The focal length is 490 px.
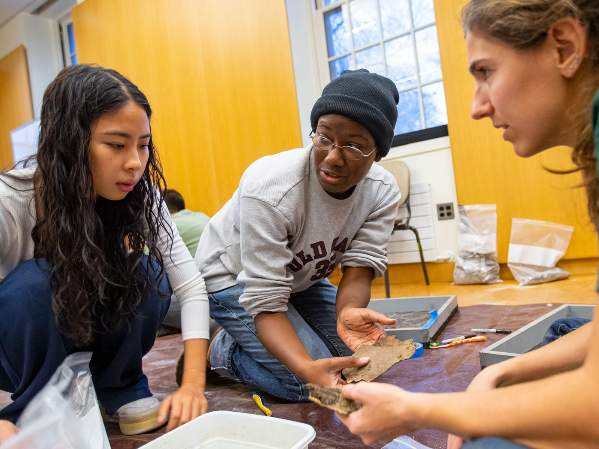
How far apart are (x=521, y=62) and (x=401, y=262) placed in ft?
10.7

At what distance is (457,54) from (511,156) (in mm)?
822

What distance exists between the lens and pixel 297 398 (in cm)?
154

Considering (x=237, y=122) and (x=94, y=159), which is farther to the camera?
(x=237, y=122)

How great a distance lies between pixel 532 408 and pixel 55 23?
790 centimetres

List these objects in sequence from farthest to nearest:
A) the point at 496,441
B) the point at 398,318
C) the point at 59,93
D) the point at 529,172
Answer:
1. the point at 529,172
2. the point at 398,318
3. the point at 59,93
4. the point at 496,441

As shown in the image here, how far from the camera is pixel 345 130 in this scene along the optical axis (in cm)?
137

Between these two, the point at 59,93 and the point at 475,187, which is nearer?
the point at 59,93

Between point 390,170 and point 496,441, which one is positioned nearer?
point 496,441

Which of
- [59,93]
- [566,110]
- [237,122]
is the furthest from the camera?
[237,122]

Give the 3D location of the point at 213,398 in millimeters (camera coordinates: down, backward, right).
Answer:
(581, -1674, -283)

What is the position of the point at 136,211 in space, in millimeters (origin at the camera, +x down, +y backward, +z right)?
(-36, -1456, -457)

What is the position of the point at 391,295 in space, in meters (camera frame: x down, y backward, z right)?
(0.52, -3.52, 0.67)

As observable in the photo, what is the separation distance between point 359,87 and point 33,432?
1.07m

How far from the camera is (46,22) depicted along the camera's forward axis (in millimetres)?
7001

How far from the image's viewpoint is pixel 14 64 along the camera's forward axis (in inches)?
281

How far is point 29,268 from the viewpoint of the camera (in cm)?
130

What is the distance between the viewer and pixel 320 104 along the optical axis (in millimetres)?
1401

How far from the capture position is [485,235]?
3.35 m

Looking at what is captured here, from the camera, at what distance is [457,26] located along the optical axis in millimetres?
3324

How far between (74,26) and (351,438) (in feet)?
20.5

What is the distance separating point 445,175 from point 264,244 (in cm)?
250

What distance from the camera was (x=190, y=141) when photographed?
5.09 m
